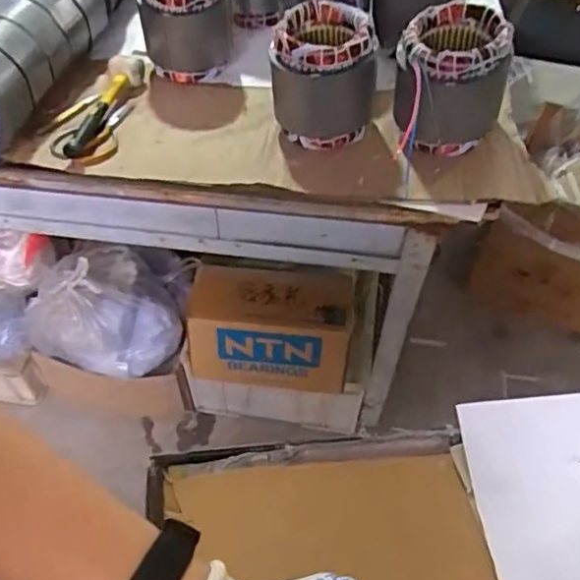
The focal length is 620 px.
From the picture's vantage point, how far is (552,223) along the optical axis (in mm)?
1473

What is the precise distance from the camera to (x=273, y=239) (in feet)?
3.439

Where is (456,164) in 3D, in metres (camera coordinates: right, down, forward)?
(0.248, -0.185, 0.951)

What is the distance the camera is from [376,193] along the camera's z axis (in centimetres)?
90.8

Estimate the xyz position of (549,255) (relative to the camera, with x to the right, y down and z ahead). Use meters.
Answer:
(0.647, -0.084, 1.585)

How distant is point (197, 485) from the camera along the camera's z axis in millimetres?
537

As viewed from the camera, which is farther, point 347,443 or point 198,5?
point 198,5

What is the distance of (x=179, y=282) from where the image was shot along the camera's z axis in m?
1.510

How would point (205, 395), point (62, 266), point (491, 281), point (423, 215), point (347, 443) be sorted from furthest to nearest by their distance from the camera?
point (491, 281)
point (205, 395)
point (62, 266)
point (423, 215)
point (347, 443)

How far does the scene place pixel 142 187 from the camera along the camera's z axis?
948 millimetres

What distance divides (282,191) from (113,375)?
2.221ft

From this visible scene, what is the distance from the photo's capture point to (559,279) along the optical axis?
160.9cm

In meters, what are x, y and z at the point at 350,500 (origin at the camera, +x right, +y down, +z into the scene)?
(0.053, 0.185, 0.531)

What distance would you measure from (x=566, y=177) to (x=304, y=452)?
4.642 ft

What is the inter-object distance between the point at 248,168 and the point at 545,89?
189.2 centimetres

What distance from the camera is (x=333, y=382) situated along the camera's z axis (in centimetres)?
127.4

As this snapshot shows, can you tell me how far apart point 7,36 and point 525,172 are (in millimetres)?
837

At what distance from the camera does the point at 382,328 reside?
4.013ft

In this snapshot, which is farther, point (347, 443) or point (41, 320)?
point (41, 320)

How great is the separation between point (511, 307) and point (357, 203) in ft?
3.107

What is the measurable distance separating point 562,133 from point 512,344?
574 millimetres

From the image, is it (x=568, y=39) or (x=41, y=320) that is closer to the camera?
(x=41, y=320)

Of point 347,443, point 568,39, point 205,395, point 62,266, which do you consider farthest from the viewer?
point 568,39
